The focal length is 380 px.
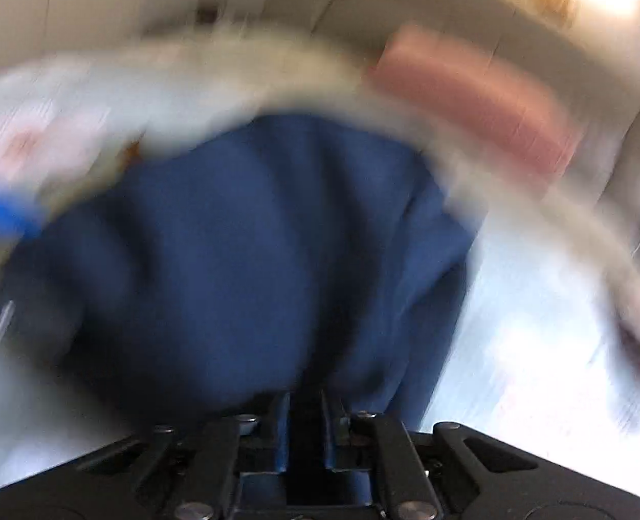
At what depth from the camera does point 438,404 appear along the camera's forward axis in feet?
0.90

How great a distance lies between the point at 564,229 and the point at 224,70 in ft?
2.92

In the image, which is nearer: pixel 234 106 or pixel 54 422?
pixel 54 422

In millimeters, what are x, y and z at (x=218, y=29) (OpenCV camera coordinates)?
(-445, -1074, 1479)

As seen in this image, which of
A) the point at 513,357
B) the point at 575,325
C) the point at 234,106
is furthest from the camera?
the point at 234,106

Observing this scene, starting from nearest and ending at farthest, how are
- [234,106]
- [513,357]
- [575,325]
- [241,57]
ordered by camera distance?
[513,357]
[575,325]
[234,106]
[241,57]

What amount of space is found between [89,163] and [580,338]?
67.2 cm

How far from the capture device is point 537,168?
99.9 centimetres

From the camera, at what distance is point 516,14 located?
47.49 inches

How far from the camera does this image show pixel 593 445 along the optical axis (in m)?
0.30

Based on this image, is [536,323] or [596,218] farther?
[596,218]

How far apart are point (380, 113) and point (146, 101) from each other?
22.22 inches

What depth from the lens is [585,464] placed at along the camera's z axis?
272 mm

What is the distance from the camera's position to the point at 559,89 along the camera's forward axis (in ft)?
4.22

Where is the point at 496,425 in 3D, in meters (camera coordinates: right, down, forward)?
(0.153, 0.136, 0.278)

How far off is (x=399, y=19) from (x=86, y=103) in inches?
52.19

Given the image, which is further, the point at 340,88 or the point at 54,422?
the point at 340,88

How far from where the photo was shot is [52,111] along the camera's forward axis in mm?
447

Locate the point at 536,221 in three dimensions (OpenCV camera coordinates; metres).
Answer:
(0.475, -0.098, 0.741)

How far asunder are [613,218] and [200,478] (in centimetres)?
187.5

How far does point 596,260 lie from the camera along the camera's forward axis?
749 millimetres

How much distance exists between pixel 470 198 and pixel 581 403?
419 mm

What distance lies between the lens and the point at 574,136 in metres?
1.34
